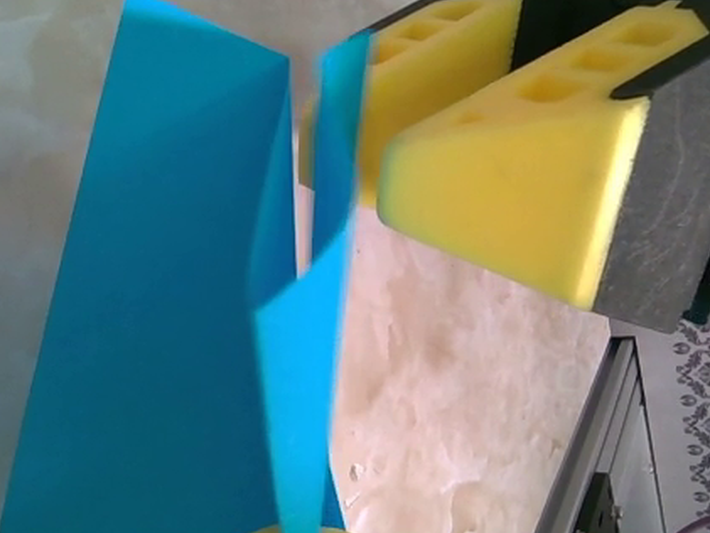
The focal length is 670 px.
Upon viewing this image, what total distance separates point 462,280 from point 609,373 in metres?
0.328

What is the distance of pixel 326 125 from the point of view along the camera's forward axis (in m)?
0.091

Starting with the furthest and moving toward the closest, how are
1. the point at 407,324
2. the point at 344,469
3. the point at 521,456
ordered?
the point at 521,456, the point at 407,324, the point at 344,469

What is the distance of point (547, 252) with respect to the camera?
9.8cm

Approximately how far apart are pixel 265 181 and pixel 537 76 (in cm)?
4.6

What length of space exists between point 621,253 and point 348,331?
0.148 m

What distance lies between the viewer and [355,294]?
0.250 meters

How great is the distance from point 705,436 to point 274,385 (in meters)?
0.766

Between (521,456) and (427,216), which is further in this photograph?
(521,456)

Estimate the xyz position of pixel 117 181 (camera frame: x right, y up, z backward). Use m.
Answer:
(-0.039, 0.014, -0.108)

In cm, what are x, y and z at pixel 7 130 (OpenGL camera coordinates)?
(-7.4, 2.9, -13.7)

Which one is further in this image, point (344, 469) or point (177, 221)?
point (344, 469)

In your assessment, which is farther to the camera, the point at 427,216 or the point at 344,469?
the point at 344,469

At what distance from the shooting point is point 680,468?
0.731 metres

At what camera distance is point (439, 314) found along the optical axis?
12.25 inches

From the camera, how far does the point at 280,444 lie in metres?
0.060

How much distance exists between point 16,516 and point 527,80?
106 mm

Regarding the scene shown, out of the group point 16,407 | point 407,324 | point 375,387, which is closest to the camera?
point 16,407

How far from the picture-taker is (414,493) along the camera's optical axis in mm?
272

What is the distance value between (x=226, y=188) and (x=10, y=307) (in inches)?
2.27

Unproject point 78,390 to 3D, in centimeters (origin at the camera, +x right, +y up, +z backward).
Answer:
(-4.6, -2.0, -10.5)

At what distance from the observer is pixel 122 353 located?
0.353ft

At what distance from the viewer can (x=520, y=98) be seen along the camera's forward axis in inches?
3.91
